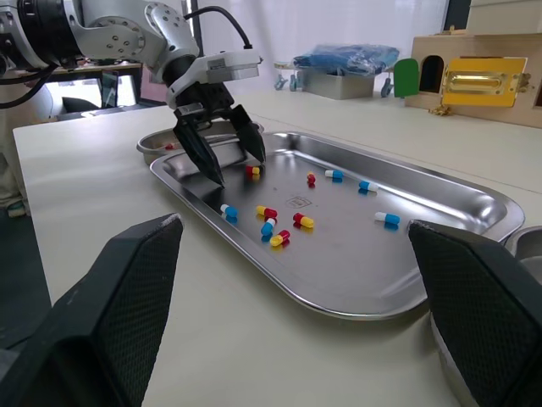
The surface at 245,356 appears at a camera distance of 16.3 cm.
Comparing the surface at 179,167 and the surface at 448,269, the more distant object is the surface at 179,167.
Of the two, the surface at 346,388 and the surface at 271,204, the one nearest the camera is the surface at 346,388.
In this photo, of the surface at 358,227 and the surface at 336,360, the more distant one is the surface at 358,227.
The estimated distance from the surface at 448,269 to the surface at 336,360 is 9.7 cm.
